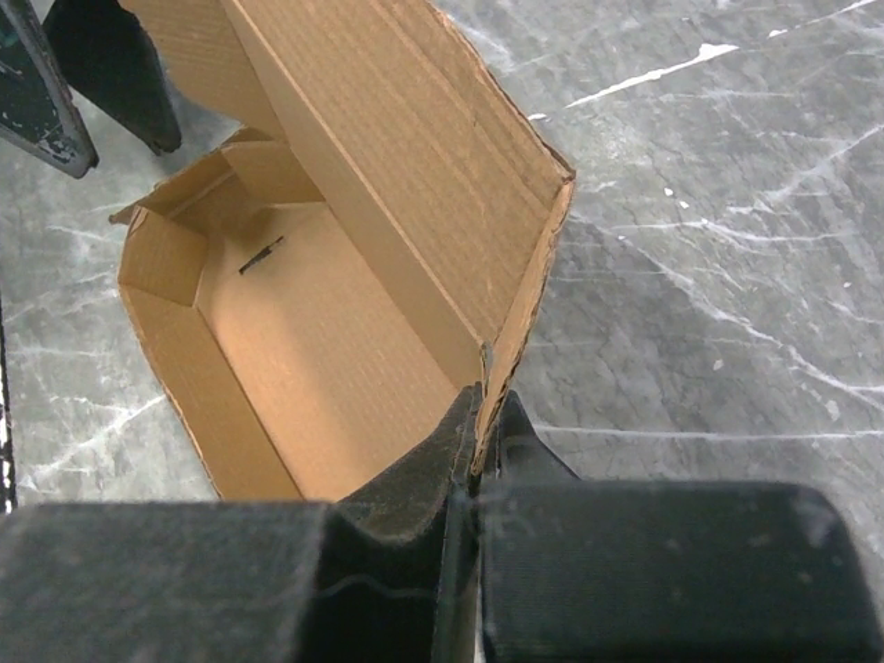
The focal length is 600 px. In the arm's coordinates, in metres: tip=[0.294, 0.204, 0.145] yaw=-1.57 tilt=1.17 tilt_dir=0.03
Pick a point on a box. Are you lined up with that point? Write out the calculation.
Box: at (339, 254)
Spot straight below the gripper: (528, 456)
Gap right in the picture ≈ -0.096 m
Gap up in the picture ≈ 0.102 m
Picture right, in the arm's axes = (cos(yaw), sin(yaw)) = (cos(-1.57), sin(-1.57)) = (0.001, -1.000)
Picture up, in the arm's axes = (-sin(yaw), cos(yaw)) = (1.000, 0.001)
Move = gap right * picture right + gap up * picture up = -0.096 * (0.001, -1.000) + 0.102 * (1.000, 0.001) = (0.102, 0.096) m
New position = tip + move = (0.294, 0.204) + (0.102, 0.096) = (0.396, 0.300) m
Distance to move = sqrt(0.102^2 + 0.096^2) = 0.140 m
Lined up (within 0.02 m)? 0.140 >= 0.02, so no
